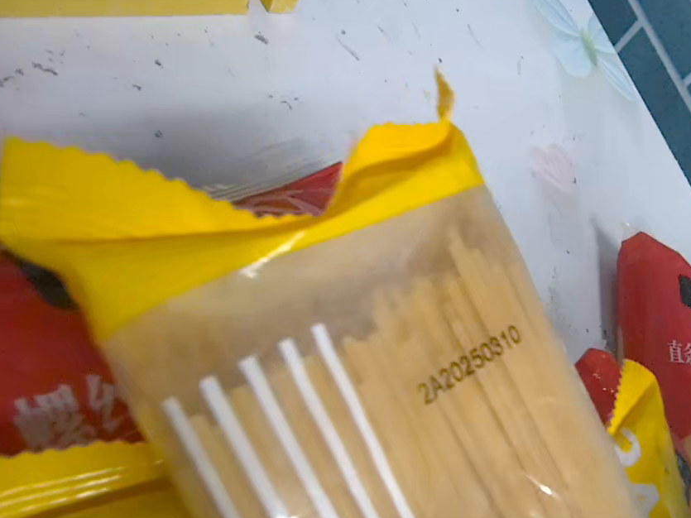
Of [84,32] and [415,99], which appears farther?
[415,99]

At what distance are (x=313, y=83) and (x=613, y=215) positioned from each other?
0.19m

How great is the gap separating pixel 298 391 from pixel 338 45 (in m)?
0.23

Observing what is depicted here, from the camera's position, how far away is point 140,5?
0.794 feet

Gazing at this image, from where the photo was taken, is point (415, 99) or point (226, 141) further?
point (415, 99)

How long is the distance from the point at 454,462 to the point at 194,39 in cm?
20.9

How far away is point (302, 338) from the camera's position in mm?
84

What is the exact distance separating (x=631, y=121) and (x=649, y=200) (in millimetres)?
66

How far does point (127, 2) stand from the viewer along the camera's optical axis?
9.42 inches

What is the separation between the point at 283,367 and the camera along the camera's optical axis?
3.22 inches

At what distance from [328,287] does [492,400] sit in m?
0.03

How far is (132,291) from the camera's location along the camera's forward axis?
0.280 feet

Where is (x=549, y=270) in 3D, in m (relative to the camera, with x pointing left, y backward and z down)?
(-0.106, -0.280, 0.005)

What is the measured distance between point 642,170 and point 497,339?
342mm

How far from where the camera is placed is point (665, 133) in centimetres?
47.0

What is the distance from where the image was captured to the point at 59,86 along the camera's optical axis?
218mm

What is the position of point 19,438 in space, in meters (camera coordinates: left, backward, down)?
(0.053, -0.109, 0.030)

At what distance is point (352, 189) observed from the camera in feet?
0.32

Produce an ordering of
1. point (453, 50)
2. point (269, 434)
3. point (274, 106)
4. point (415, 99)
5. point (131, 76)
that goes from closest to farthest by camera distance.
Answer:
point (269, 434) → point (131, 76) → point (274, 106) → point (415, 99) → point (453, 50)

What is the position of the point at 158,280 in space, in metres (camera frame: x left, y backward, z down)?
(0.024, -0.086, 0.004)

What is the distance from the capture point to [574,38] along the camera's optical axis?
405 mm

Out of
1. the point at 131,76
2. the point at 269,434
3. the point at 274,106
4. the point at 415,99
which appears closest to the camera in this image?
the point at 269,434
